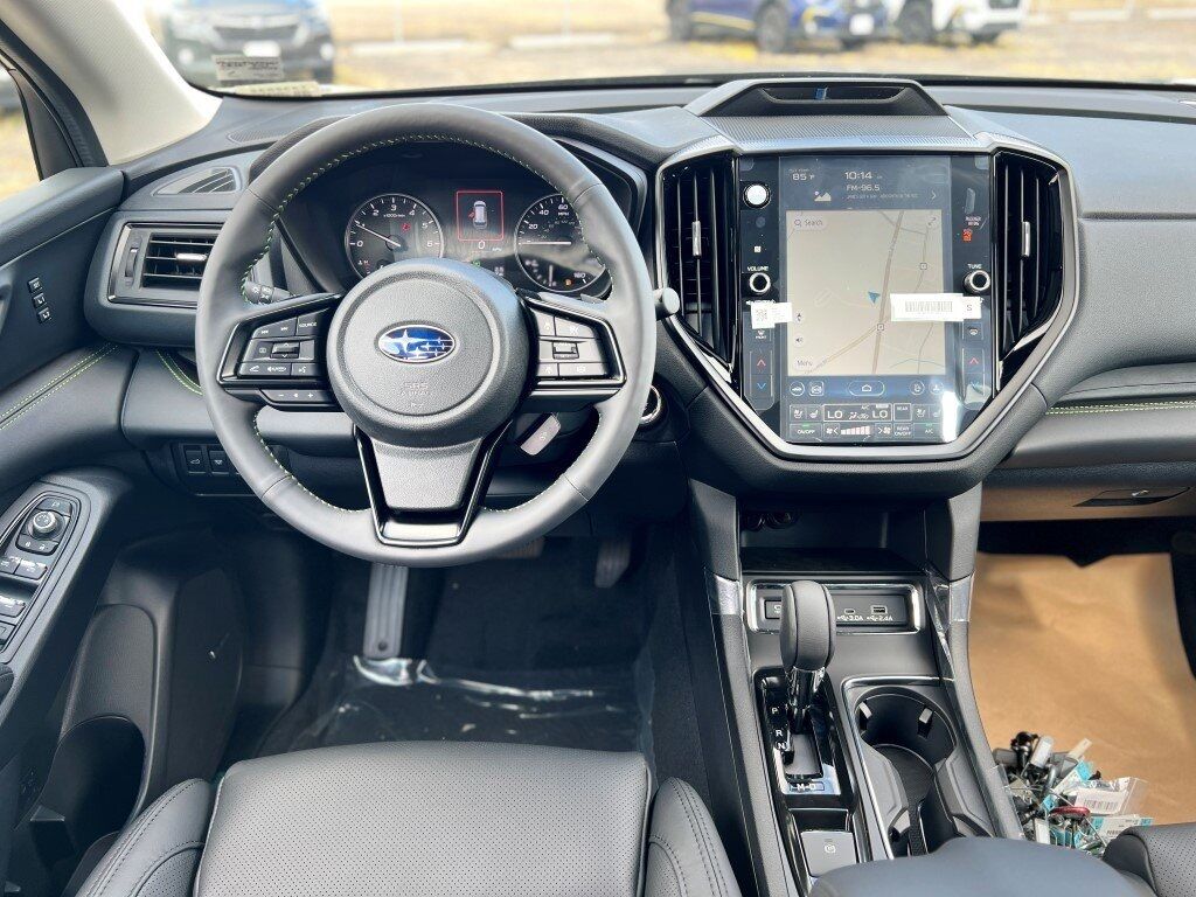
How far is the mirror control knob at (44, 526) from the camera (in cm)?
75.0
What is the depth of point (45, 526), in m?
0.742
